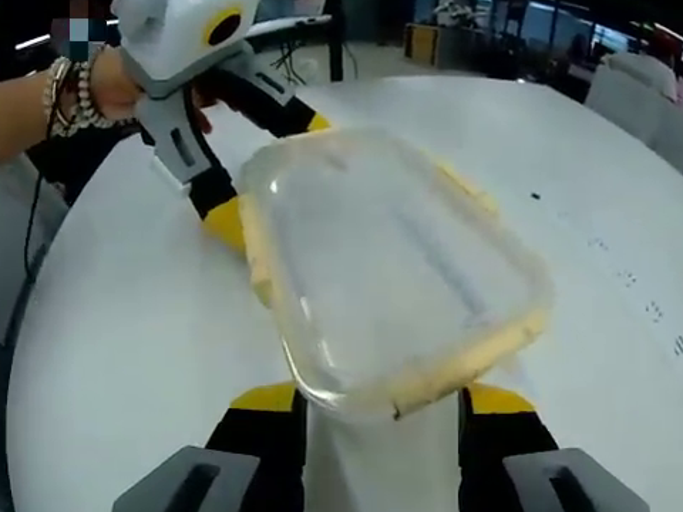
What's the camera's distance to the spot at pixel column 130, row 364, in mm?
164 millimeters.
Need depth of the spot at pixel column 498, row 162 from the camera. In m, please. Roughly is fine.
0.31 meters.
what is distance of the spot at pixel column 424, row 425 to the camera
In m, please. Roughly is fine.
0.13 meters.
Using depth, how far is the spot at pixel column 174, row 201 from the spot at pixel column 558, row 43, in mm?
5385 millimeters.
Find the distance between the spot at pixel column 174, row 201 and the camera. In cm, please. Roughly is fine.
29 centimeters.
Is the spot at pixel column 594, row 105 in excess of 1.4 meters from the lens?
No.
